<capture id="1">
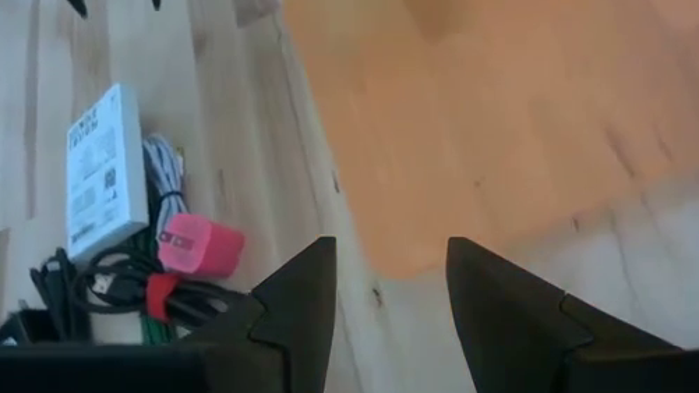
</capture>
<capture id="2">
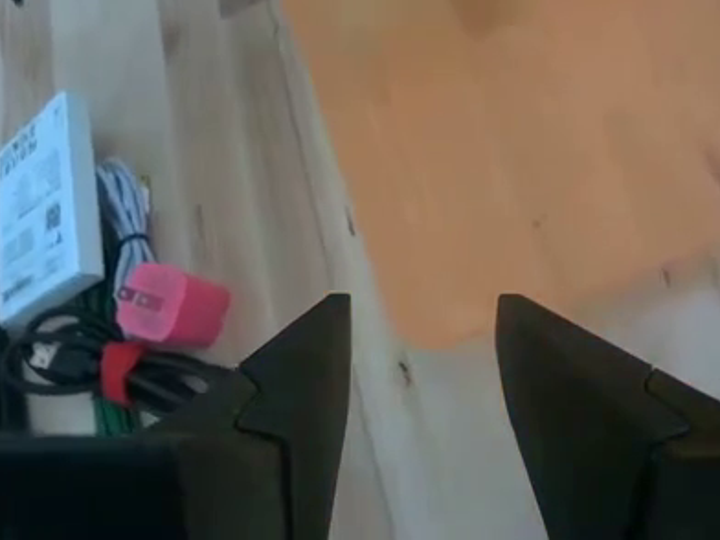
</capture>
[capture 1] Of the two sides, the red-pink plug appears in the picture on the left.
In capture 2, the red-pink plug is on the left.
